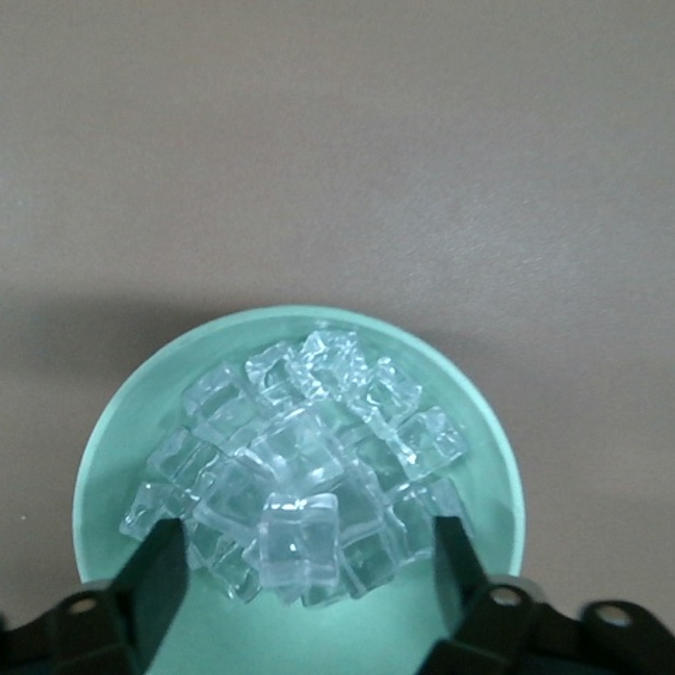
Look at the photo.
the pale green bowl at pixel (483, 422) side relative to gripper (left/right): right
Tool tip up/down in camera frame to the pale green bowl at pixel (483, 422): up
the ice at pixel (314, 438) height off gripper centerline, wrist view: up by 2.4 centimeters
